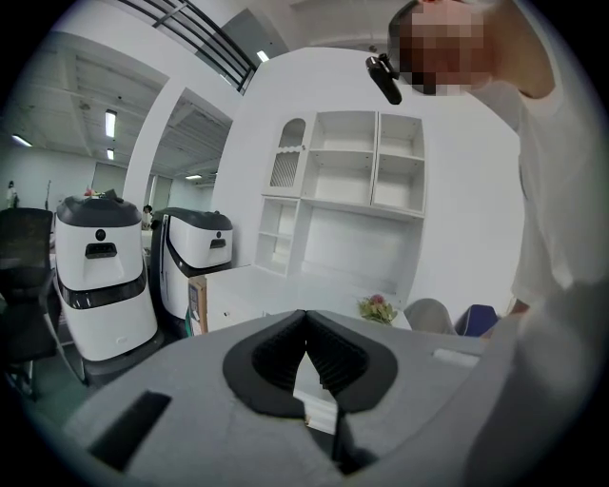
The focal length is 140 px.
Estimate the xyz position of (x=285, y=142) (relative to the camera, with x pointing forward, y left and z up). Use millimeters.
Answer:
(898, 132, 701)

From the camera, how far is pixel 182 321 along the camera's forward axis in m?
0.790

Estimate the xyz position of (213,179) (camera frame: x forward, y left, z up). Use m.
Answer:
(4.784, 3.514, 2.392)

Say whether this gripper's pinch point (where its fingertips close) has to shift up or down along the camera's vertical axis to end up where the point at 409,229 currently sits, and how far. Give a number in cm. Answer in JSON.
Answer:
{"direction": "up", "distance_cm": 12.6}

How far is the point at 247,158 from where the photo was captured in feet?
4.397

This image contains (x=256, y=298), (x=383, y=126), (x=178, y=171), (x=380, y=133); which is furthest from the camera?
(x=178, y=171)

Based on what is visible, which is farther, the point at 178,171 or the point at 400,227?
the point at 178,171

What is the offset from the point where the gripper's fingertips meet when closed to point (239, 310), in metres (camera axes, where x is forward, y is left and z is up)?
(0.467, 0.300, -0.260)

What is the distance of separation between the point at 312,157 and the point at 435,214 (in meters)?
0.927

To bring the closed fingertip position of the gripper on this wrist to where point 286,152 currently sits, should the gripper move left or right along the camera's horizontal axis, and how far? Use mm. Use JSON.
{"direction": "left", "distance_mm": 126}

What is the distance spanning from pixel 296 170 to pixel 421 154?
2.509ft

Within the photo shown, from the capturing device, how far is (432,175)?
76.7 cm

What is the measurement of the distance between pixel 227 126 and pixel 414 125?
2.265 m

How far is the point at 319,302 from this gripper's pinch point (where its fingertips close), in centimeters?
58.8

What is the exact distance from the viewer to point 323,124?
2.949 ft

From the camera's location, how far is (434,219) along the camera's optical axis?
781mm

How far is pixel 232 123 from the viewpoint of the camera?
4.882 ft

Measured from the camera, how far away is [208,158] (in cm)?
322.2

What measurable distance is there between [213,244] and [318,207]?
856 mm

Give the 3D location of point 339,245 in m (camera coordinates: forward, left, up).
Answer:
(1.015, -0.249, -0.035)

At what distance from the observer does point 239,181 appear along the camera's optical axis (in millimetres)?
1379

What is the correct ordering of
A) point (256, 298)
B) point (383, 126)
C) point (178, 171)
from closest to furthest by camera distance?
point (256, 298), point (383, 126), point (178, 171)

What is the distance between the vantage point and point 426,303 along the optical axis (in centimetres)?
76.1

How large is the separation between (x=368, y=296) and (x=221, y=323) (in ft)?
2.763

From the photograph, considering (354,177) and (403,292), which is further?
(354,177)

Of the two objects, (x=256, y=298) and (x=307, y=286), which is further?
(x=307, y=286)

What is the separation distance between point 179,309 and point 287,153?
1357 mm
